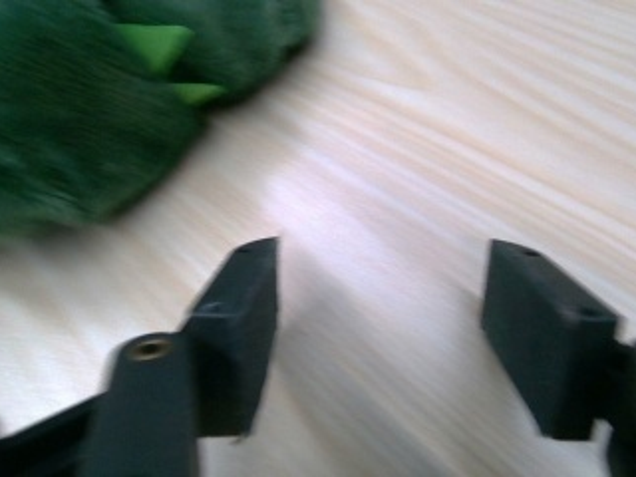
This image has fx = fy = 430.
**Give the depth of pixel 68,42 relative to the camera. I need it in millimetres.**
Looks like 107 mm.

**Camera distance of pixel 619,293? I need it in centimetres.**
Close to 10.8 cm.

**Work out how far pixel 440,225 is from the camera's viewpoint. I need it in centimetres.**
Looks like 12.3 cm.

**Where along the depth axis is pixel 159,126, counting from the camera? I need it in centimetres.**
Approximately 13.0 cm.

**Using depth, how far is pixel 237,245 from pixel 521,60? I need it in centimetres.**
Close to 12.2 cm.

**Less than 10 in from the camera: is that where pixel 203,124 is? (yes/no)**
Yes

